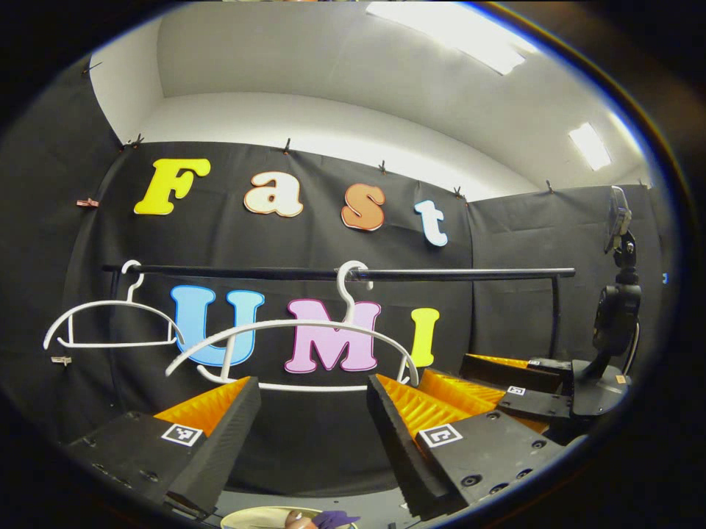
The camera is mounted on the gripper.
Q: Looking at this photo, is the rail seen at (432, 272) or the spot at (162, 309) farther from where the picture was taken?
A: Looks like the spot at (162, 309).
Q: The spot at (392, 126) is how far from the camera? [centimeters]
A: About 169.1 centimetres.
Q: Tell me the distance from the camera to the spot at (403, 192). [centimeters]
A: Roughly 113.6 centimetres from the viewpoint.
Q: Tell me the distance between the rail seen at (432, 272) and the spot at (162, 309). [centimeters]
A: 75.8 centimetres or so.
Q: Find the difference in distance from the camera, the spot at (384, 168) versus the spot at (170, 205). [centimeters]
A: My estimate is 52.2 centimetres.
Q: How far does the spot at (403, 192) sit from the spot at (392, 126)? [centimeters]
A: It comes to 109.3 centimetres.
